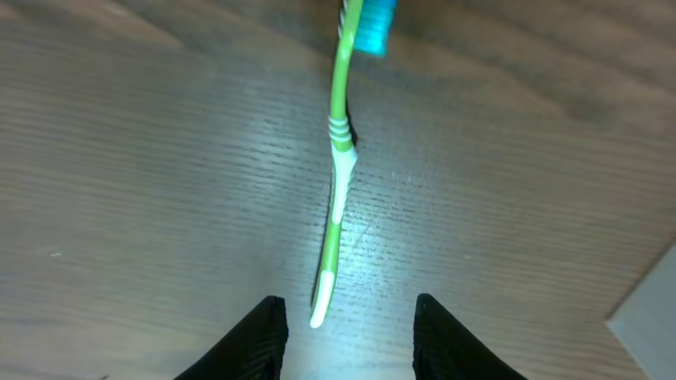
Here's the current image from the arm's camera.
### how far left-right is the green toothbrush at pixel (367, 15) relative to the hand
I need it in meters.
Right 0.01 meters

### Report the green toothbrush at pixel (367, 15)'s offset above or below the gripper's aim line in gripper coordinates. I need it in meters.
Up 0.07 meters

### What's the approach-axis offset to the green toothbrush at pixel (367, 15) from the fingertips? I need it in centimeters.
About 6 centimeters

